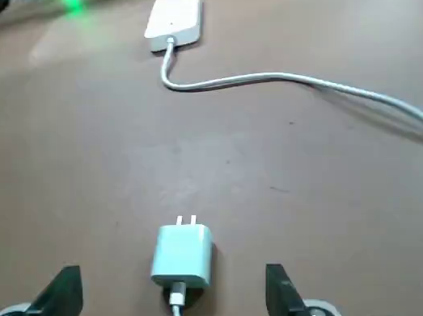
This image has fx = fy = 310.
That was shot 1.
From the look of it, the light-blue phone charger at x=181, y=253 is 23.5 cm from the camera.
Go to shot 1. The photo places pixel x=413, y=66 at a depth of 35.3 cm.
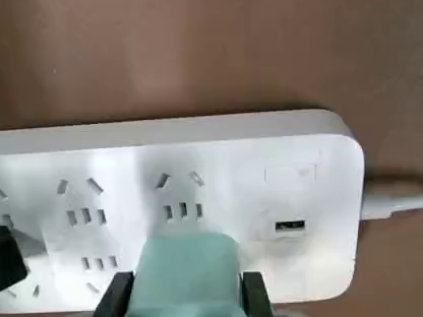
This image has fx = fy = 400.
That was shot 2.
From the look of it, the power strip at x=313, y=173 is 15.5 cm from the camera.
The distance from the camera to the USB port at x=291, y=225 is 16.6 cm.
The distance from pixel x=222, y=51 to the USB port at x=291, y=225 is 7.8 cm.
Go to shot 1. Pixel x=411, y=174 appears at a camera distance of 26.5 cm.
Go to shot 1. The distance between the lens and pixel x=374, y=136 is 30.0 cm.
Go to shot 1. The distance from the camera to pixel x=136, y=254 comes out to 27.3 cm.
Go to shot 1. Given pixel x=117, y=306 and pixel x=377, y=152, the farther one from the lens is pixel x=377, y=152.
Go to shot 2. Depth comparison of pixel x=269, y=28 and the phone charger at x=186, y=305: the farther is pixel x=269, y=28.
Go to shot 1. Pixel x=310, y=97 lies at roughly 35.8 cm from the camera.
